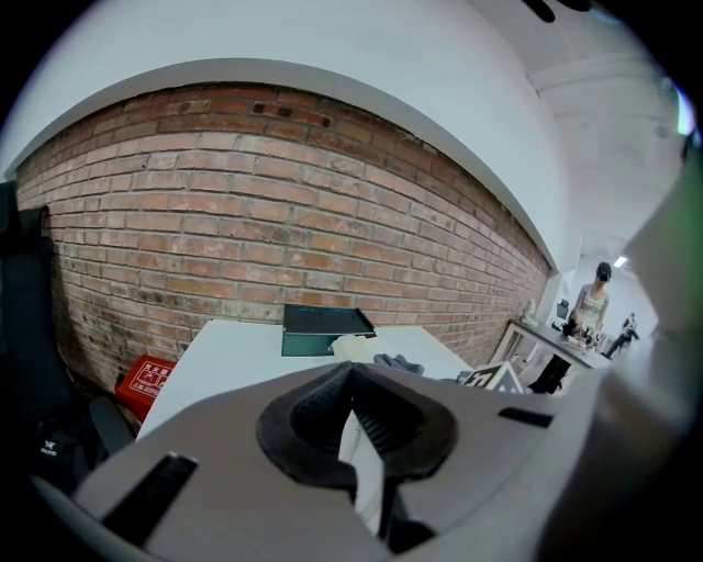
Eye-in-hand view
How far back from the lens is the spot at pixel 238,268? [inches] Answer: 16.4 inches
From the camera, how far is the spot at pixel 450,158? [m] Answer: 0.471 meters
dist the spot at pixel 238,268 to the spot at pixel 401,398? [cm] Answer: 49.7 centimeters
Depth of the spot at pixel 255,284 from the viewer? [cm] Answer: 44.3 centimeters
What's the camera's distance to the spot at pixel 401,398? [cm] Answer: 6.5 centimeters
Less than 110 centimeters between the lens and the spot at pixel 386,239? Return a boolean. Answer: true
